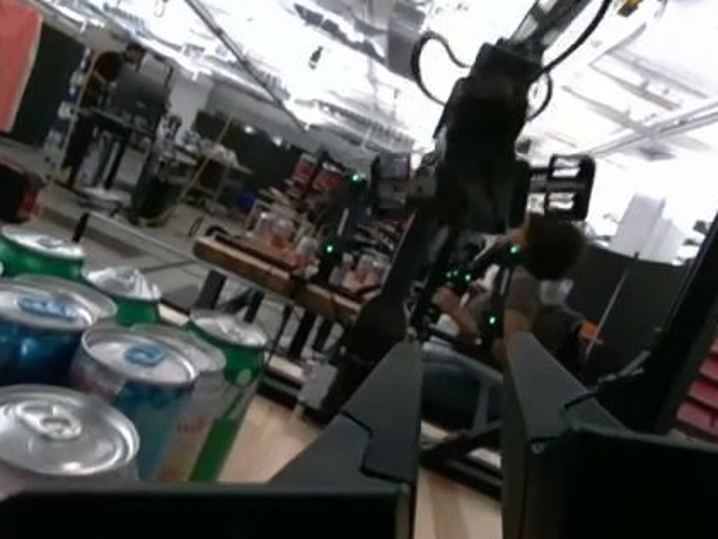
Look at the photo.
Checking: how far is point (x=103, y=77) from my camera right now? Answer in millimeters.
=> It's 5125 mm away.
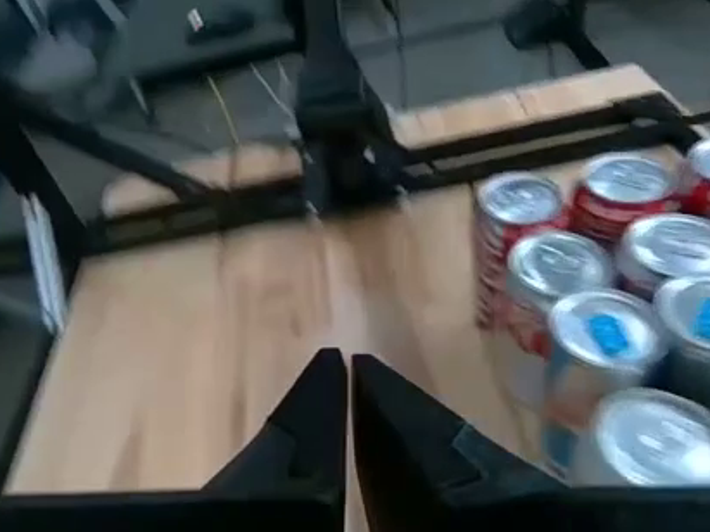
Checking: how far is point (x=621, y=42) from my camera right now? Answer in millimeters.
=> It's 2476 mm away.
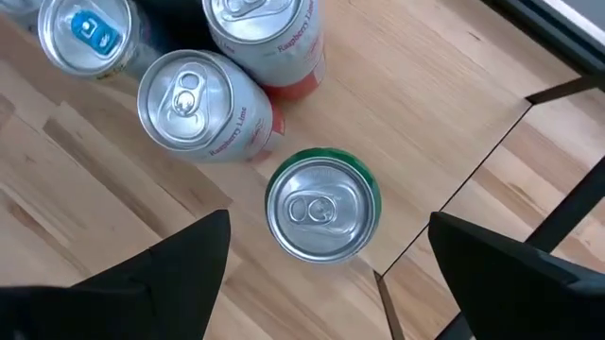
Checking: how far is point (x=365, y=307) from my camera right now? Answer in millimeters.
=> It's 323 mm away.
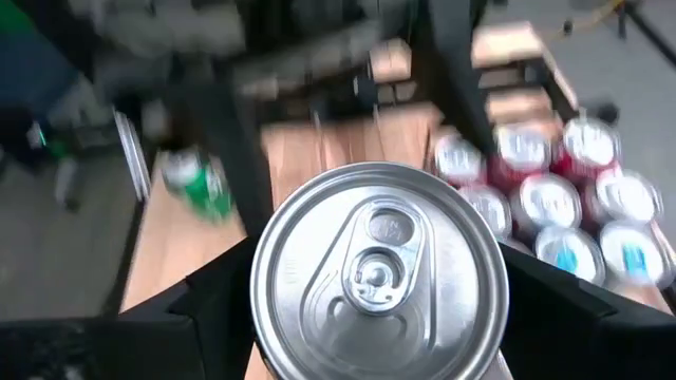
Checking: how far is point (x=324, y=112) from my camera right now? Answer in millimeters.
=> It's 624 mm away.
